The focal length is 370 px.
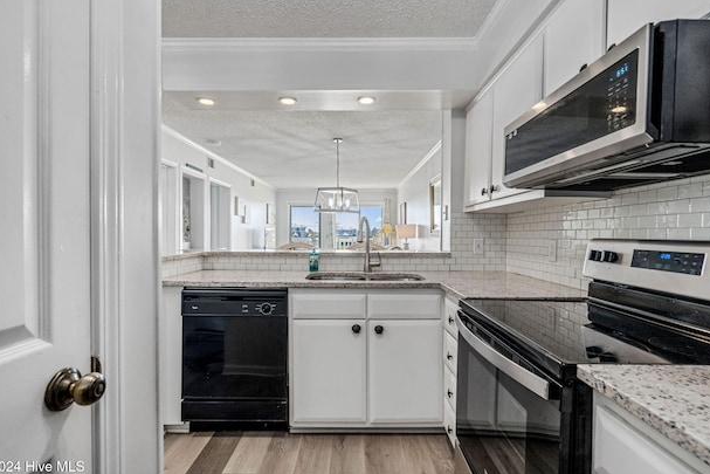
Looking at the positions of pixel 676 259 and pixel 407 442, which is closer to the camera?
pixel 676 259

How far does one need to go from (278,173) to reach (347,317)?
5767mm

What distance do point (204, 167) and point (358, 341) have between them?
4039 millimetres

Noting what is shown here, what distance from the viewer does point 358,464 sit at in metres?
1.85

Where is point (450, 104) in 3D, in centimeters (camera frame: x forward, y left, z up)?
(249, -64, 89)

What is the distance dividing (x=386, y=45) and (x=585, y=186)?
1375mm

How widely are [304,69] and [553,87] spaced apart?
1359 millimetres

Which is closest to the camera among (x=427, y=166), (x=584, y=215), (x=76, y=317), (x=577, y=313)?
(x=76, y=317)

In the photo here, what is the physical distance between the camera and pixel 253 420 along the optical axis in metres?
2.09

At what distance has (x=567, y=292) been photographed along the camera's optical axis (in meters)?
1.75

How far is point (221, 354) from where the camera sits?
2.09 m

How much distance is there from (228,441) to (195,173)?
12.1ft

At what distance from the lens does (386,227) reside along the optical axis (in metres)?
6.33

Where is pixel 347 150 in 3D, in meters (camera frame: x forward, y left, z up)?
(5.29, 0.10, 1.24)

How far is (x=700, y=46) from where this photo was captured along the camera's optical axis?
82 cm

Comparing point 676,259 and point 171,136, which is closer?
point 676,259

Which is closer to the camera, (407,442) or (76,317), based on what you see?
(76,317)

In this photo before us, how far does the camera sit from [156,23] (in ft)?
2.60

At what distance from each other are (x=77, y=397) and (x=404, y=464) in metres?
1.72

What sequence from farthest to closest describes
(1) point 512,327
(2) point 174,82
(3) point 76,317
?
(2) point 174,82 → (1) point 512,327 → (3) point 76,317

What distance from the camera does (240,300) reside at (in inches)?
82.1

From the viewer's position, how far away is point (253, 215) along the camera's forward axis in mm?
7674

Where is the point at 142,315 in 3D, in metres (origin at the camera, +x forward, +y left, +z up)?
(0.73, 0.43, -0.16)
